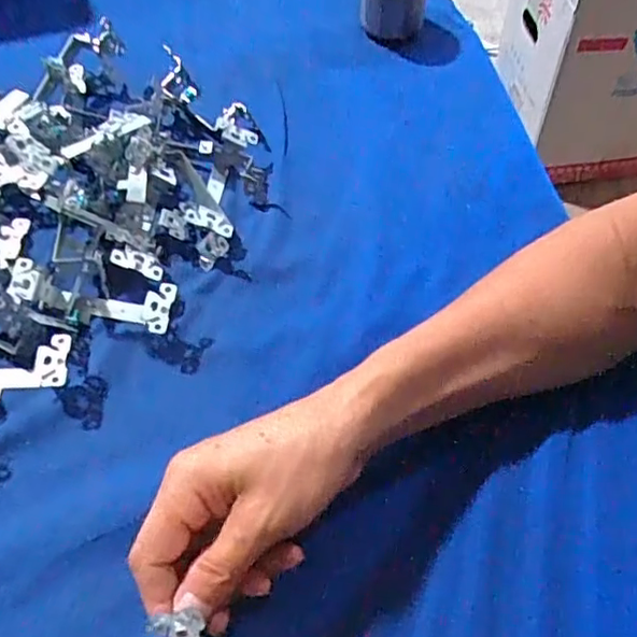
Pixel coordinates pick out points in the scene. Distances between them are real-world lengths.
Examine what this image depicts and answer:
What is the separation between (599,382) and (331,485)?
0.199 metres

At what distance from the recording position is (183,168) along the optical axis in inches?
18.83

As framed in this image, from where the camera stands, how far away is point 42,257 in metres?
0.484

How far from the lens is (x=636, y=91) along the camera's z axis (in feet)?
3.675

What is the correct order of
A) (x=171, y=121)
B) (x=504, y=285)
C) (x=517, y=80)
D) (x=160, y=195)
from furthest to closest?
1. (x=517, y=80)
2. (x=171, y=121)
3. (x=160, y=195)
4. (x=504, y=285)

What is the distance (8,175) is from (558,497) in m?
0.440

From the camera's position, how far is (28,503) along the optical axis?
37.5cm

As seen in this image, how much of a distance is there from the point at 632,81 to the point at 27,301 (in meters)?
1.096

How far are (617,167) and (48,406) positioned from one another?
1.216m

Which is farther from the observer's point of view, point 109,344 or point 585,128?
point 585,128

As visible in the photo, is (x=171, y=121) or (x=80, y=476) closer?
(x=80, y=476)

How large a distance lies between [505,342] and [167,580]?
22.0cm

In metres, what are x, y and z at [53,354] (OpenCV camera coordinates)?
(-0.158, 0.023, 0.399)

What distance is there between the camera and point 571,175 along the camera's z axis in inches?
48.68

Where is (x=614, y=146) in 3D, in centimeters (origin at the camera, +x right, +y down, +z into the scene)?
(60.0, -34.5, 121.0)

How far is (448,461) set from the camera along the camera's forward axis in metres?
0.374

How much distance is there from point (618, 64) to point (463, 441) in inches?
38.33

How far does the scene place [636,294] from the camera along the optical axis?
0.369 metres

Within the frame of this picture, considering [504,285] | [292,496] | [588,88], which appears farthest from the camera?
[588,88]

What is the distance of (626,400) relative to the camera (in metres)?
0.384

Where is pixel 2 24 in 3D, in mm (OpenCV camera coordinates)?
(-299, -281, 655)

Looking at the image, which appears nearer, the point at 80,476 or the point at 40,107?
the point at 80,476

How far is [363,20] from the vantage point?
1.961ft
